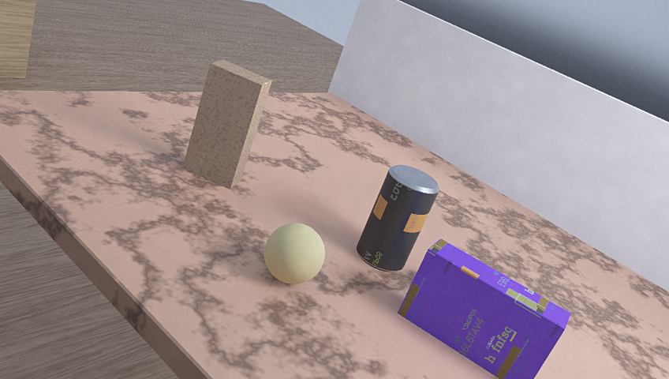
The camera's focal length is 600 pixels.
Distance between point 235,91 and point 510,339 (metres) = 0.43
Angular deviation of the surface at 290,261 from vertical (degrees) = 13
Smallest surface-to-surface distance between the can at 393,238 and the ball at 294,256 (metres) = 0.09
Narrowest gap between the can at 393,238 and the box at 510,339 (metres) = 0.05
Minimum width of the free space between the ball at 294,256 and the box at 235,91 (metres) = 0.16
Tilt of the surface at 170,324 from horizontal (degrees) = 0
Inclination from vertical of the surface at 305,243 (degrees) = 53
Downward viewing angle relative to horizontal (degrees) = 23
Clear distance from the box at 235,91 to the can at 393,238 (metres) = 0.18
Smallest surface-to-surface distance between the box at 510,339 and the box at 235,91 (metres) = 0.28
